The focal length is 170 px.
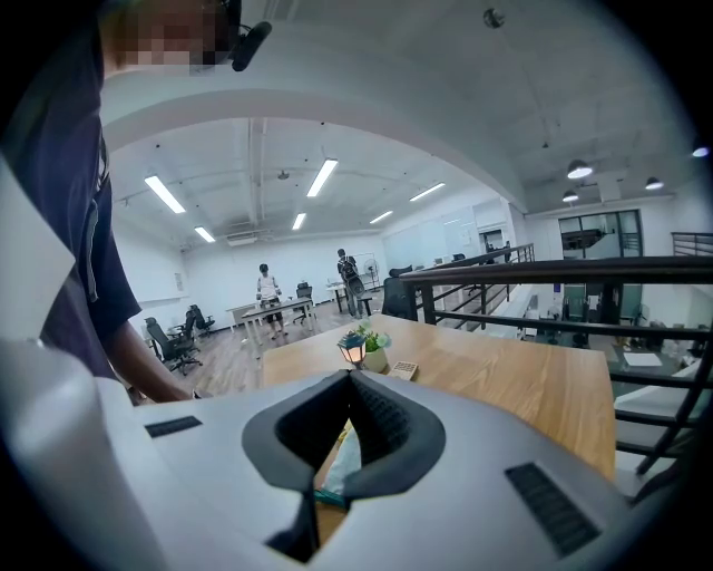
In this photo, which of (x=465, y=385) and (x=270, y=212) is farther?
(x=270, y=212)

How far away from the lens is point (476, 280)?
643 mm

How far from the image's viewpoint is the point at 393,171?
3.692 metres

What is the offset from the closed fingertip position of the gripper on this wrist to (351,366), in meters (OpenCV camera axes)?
(0.002, 0.249, 0.507)

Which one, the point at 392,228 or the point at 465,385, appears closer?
the point at 465,385

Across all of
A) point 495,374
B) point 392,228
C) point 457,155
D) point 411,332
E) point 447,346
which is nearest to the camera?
point 495,374

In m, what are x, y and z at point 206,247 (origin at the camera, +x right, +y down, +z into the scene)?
(-4.749, -1.336, 4.361)

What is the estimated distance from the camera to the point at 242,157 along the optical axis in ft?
6.624

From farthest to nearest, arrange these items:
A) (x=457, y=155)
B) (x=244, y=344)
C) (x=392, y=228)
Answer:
(x=392, y=228)
(x=244, y=344)
(x=457, y=155)

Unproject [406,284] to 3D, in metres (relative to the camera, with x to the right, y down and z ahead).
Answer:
(0.345, -0.020, 1.057)

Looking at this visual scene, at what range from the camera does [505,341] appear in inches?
18.77

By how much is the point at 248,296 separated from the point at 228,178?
3592mm

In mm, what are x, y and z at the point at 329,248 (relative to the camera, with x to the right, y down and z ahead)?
(-860, -1452, 5977)

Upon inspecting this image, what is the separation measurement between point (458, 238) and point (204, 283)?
7.923 metres

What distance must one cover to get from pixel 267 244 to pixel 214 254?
71.68 inches

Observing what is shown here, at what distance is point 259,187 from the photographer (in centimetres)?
313.9

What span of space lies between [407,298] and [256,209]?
4740 mm

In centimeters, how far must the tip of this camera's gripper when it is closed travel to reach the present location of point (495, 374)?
51.3

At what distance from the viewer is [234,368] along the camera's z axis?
85.53 inches

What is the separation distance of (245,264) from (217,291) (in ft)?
4.143

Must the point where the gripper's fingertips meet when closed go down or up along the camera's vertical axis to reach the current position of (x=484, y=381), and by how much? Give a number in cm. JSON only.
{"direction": "down", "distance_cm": 19.8}

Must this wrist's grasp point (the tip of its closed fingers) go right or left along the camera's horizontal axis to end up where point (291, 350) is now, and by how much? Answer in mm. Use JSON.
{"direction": "left", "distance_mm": 322}

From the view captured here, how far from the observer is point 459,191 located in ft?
13.241

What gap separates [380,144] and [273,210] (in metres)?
3.413

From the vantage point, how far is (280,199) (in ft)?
12.961

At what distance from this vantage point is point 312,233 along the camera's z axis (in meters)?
5.733

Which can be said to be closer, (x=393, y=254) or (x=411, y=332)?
(x=411, y=332)
